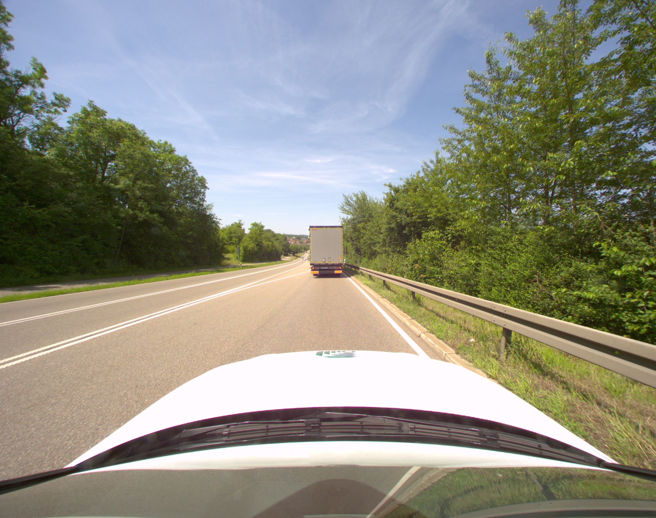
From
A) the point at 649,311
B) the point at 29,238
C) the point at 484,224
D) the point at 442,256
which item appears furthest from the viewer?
the point at 29,238

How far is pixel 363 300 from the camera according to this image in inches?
351

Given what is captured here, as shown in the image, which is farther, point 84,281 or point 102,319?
point 84,281

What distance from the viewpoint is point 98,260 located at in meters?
21.3

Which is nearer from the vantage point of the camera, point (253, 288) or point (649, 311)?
point (649, 311)

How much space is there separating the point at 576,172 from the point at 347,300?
6.65 metres

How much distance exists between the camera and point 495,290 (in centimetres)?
655

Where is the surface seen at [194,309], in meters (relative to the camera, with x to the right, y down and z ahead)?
(-4.12, 1.54, 7.34)

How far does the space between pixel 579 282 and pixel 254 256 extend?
7512cm

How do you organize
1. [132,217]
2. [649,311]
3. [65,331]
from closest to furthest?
[649,311], [65,331], [132,217]

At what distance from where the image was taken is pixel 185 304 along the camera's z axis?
821 centimetres

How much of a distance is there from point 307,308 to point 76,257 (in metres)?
22.9

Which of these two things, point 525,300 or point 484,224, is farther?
point 484,224

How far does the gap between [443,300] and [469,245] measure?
412cm

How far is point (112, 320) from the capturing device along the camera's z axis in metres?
6.20

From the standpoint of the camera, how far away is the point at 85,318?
6.33 metres

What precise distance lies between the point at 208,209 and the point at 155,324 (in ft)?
139

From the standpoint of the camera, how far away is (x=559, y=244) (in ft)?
18.6

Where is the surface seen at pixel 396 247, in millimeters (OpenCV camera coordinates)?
(4693, -735, 18068)

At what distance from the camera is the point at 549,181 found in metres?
5.19

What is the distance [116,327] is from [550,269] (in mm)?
9773

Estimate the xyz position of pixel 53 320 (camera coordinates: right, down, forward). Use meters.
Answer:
(-7.09, 1.57, 6.23)

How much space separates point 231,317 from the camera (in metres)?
6.36
